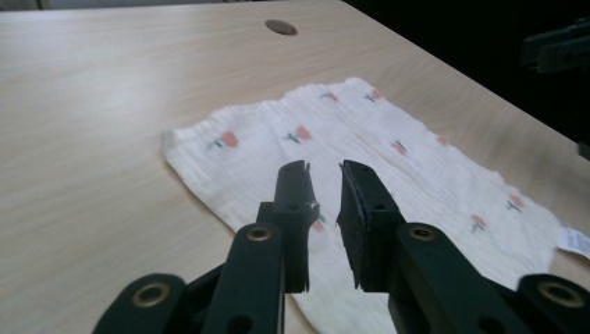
Estimate how far from the lens the spot at pixel (223, 153) is.

24.5 cm

nearer the camera? the spot at pixel (25, 138) or the spot at pixel (276, 29)

the spot at pixel (25, 138)

Distance of the spot at pixel (494, 235) from the lens?

25.8 cm

